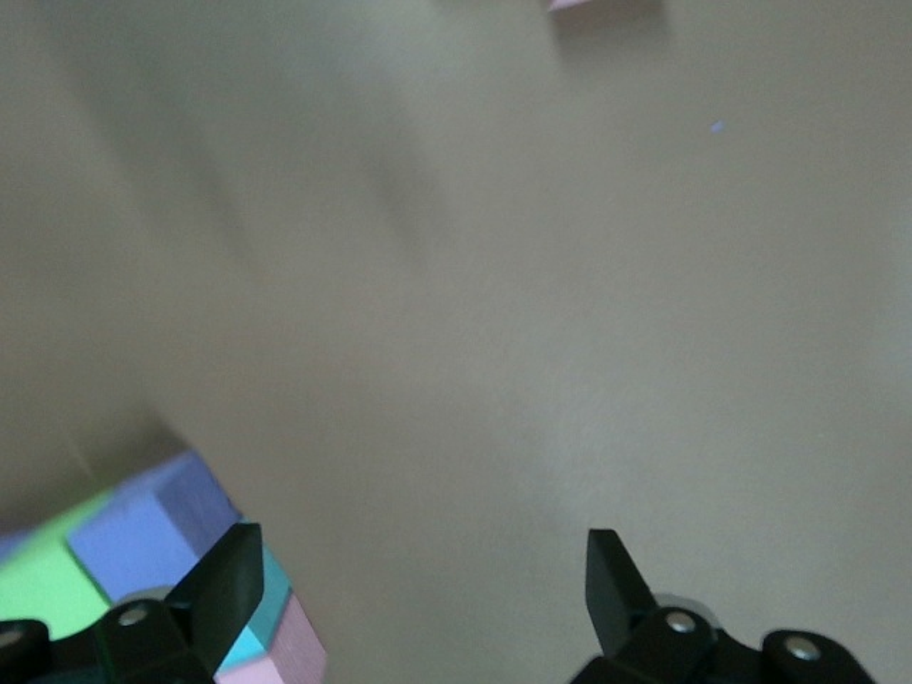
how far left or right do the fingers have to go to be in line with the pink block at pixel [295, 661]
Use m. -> 0.098 m left
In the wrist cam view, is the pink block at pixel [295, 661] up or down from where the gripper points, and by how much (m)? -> 0.159 m down
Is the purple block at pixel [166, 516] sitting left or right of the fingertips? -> left
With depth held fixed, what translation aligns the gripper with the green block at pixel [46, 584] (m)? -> 0.226 m left, 0.086 m down
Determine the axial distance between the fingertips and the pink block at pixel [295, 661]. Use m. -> 0.180 m
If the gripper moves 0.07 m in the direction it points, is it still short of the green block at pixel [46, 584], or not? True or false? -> true
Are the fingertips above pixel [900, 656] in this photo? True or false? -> true
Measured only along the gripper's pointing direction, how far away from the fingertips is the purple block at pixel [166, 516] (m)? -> 0.138 m
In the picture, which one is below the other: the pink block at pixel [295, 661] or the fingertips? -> the pink block at pixel [295, 661]
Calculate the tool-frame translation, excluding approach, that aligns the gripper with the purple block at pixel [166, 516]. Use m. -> 0.154 m left, 0.044 m down
